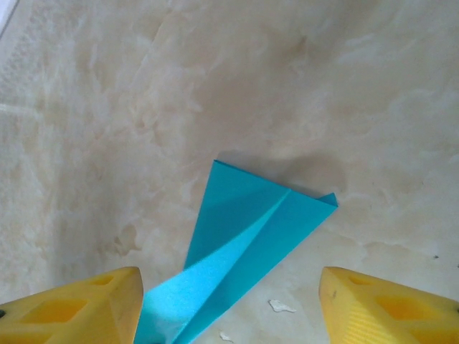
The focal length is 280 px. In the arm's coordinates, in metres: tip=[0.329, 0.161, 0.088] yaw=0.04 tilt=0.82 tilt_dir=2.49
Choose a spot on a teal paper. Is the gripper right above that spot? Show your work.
Teal paper: pixel (254, 220)
Where the gripper would land: (320, 243)
Offset right in the image ≈ -0.041 m
Offset up in the image ≈ 0.011 m
Image right, in the arm's axes = (cos(yaw), sin(yaw)) = (cos(0.04), sin(0.04)) = (0.999, 0.040)
Image up, in the arm's axes = (-sin(yaw), cos(yaw)) = (-0.040, 0.999)
Move = offset right × image right + offset up × image up = -0.041 × (0.999, 0.040) + 0.011 × (-0.040, 0.999) = (-0.041, 0.009) m
Target = tip + move = (0.329, 0.161) + (-0.041, 0.009) = (0.288, 0.170) m
Distance to move = √((-0.041)² + 0.009²) = 0.042 m
Lined up (within 0.02 m)? 0.042 ≥ 0.02, so no
